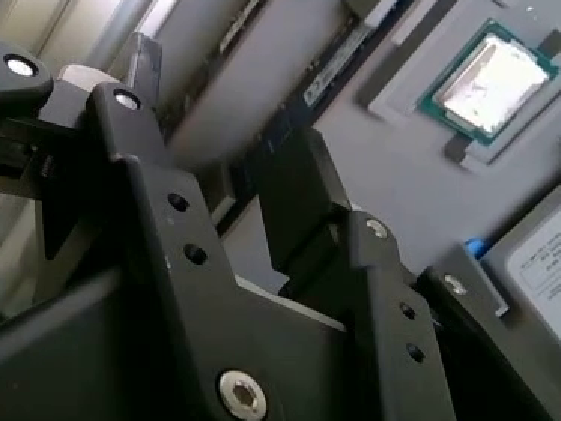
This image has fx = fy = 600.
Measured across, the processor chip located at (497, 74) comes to 3.6 cm.
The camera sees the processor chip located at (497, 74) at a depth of 20.3 cm.
